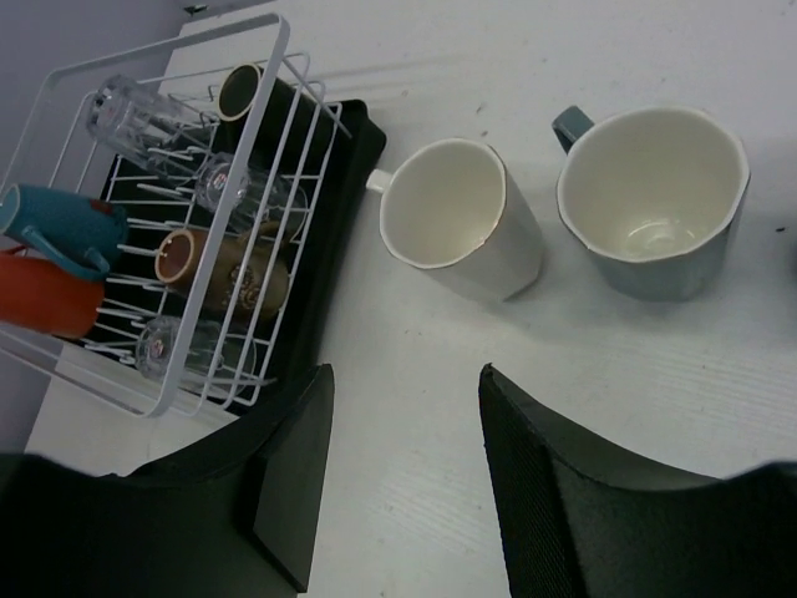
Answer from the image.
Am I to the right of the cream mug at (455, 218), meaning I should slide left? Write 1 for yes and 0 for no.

0

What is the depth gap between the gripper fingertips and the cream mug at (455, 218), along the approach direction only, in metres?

0.170 m.

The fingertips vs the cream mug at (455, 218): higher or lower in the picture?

Lower.

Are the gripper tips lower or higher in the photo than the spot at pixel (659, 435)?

Higher.

